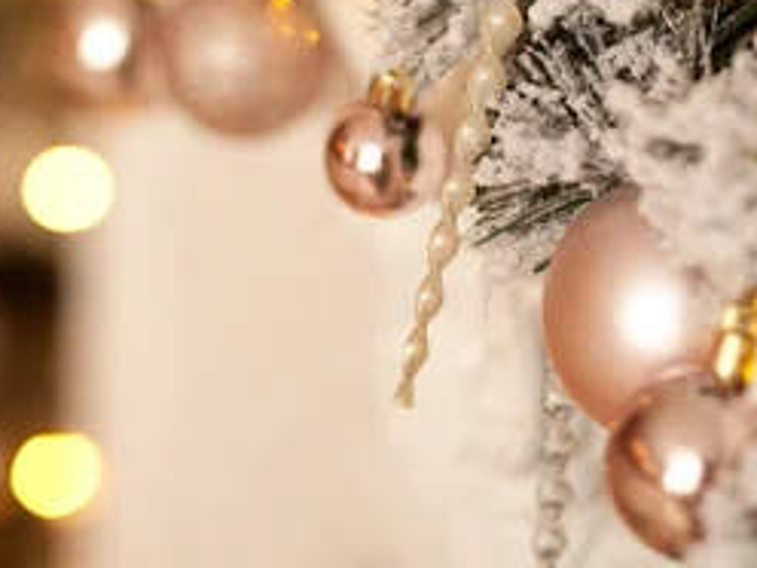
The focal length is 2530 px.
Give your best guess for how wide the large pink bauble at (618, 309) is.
I'd estimate 5.5 cm.
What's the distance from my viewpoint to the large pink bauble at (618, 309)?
Estimated at 66.1 cm.
